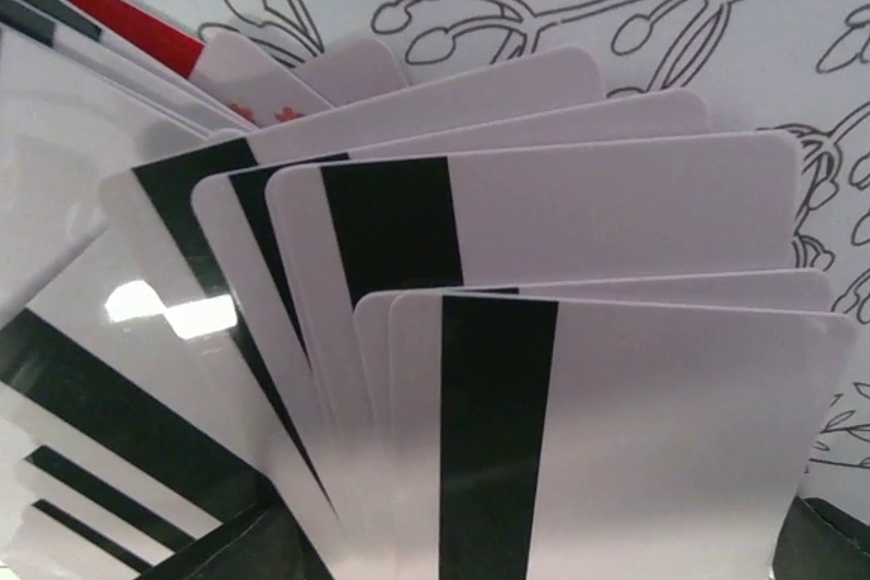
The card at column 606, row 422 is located 1.1 in from the end effector's fingertips.
